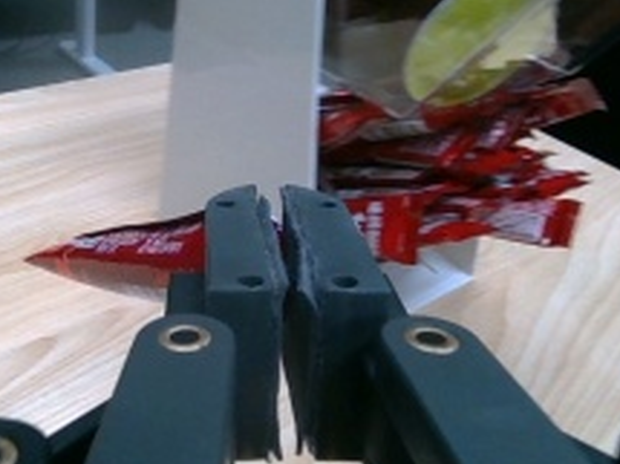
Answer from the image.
**Give me the depth of pixel (87, 327).**
~28.4 cm

**Where along the depth axis is pixel (142, 79), counting from the camera?**
~50.0 cm

**Tell me how far into the scene pixel (534, 154) sits, measured from the camera.**
~31.3 cm

**I want to know how far pixel (618, 4) is from the camera.**
~23.2 cm

**Estimate depth: pixel (209, 168).**
~29.9 cm

**What depth does the camera see pixel (307, 165) at?**
~25.0 cm

**Estimate depth: pixel (281, 139).**
~25.5 cm

